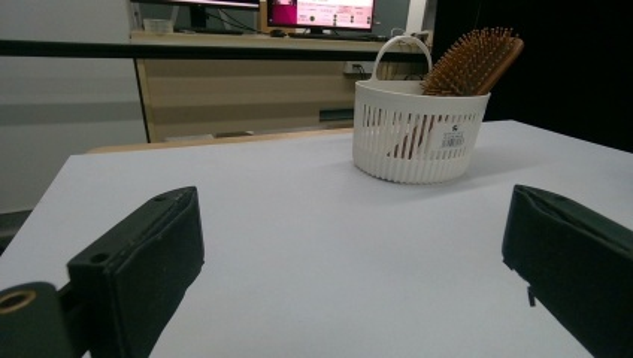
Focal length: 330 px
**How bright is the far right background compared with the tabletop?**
The far right background is almost black, while the tabletop is much brighter.

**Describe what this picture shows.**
A white slotted basket holding a brown hairbrush stands on a white table, with dark gripper fingers at both sides and a desk with monitors in the background.

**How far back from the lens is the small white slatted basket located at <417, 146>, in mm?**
345

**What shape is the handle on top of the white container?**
It is a curved arch.

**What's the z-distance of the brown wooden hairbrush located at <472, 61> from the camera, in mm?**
392

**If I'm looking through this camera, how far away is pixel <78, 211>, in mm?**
285

